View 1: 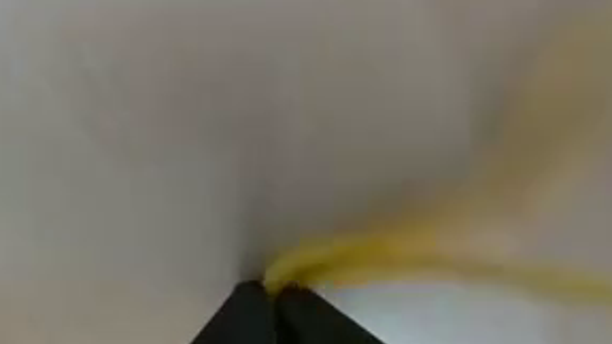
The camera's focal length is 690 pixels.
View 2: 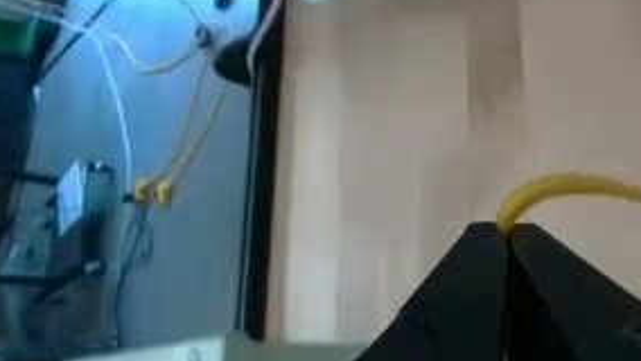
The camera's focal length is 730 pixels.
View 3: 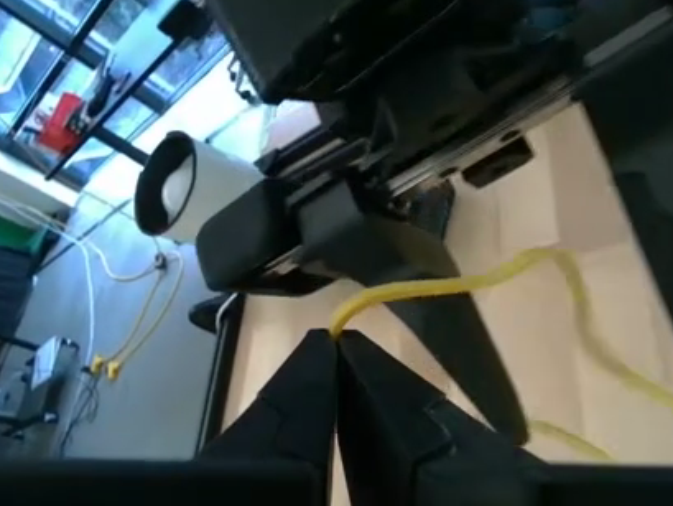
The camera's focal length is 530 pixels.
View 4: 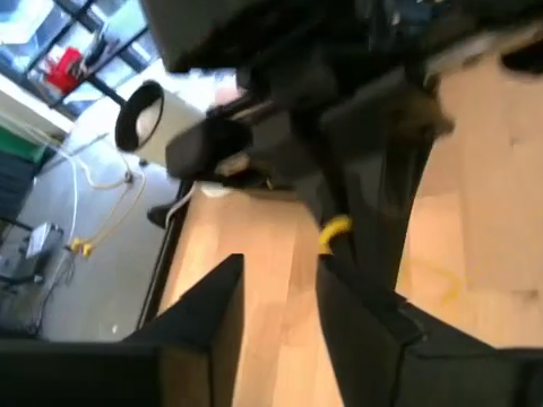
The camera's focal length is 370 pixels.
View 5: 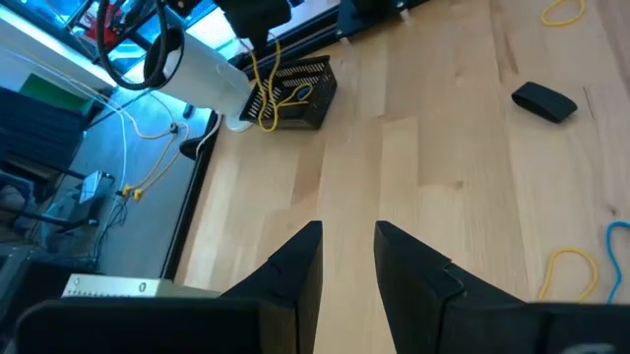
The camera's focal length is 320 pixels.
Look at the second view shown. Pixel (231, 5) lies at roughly 297.6 centimetres from the camera.
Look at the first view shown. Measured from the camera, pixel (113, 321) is 11.0 centimetres away.
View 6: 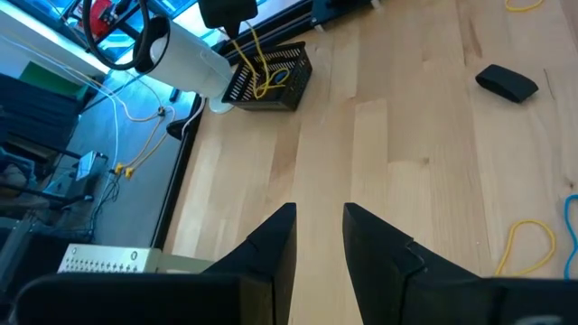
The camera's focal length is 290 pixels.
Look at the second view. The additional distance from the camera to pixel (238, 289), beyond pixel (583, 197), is 26.3 centimetres.
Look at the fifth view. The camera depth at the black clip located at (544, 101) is 30.1 centimetres.
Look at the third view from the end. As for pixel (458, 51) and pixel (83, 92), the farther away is pixel (83, 92).
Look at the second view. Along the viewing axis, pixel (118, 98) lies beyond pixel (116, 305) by 60.4 centimetres.
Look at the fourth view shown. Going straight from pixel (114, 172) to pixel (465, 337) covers 345.6 centimetres.
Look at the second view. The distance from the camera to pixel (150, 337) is 294.9 centimetres.
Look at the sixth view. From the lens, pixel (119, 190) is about 275.4 centimetres away.
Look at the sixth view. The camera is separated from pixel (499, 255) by 25.7 centimetres.
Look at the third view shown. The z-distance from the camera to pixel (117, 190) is 412.0 centimetres.
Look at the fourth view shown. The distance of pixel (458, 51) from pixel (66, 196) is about 421.5 centimetres.
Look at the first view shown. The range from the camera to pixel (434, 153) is 9.4 centimetres.
